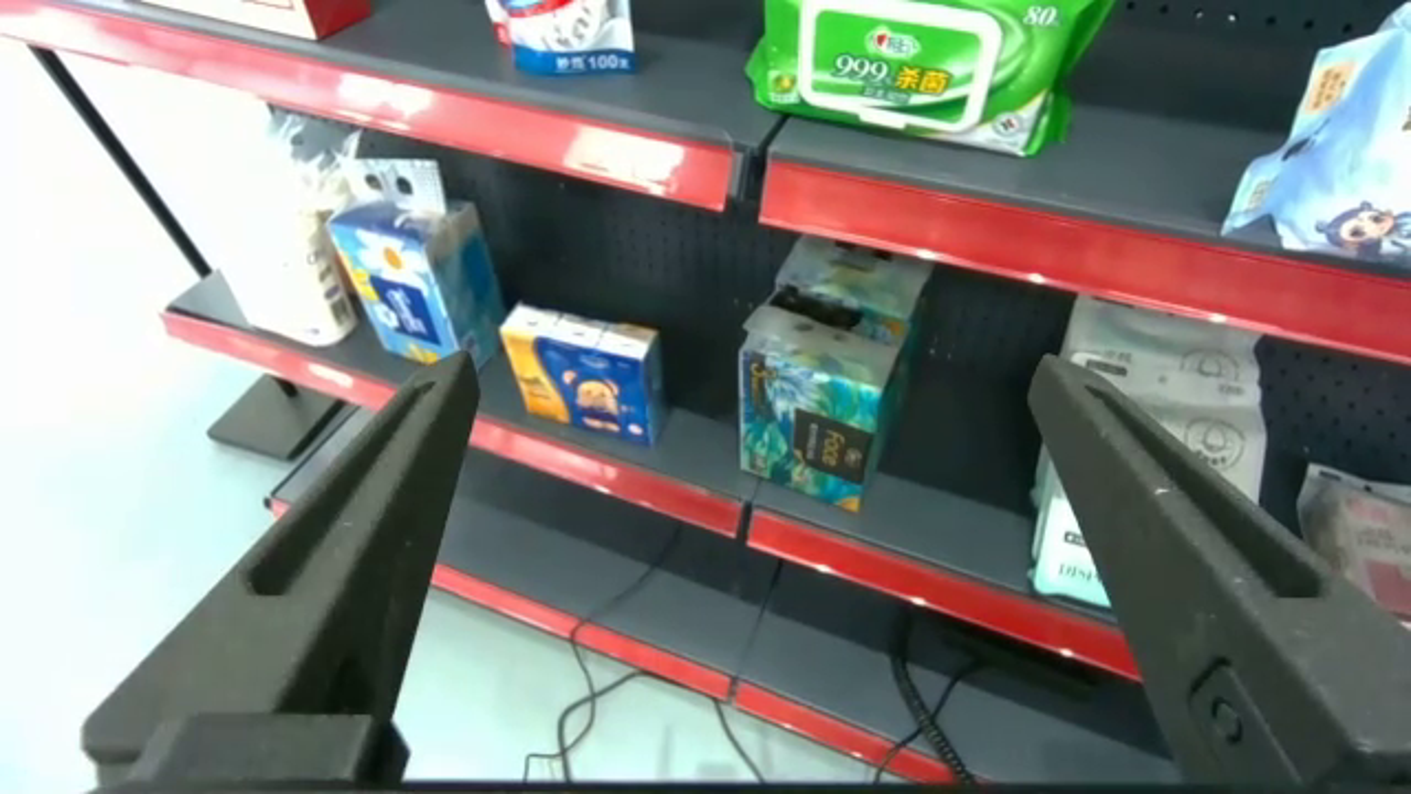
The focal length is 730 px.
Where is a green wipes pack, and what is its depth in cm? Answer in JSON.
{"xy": [916, 65], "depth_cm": 42.0}
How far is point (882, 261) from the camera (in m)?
0.698
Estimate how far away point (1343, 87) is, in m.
0.339
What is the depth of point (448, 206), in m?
0.765
